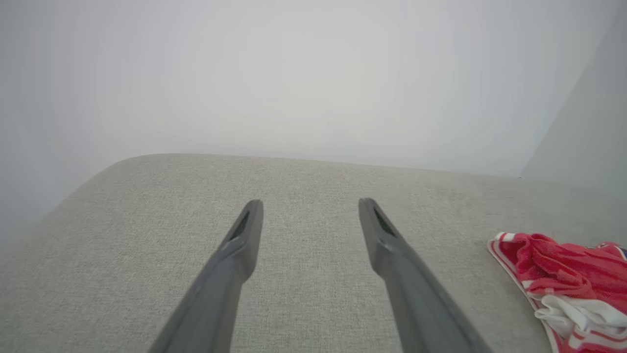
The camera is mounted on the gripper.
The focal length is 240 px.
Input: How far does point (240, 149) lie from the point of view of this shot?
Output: 610 mm
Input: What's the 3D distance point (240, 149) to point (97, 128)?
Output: 333 mm
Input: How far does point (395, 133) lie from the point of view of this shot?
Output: 622 mm
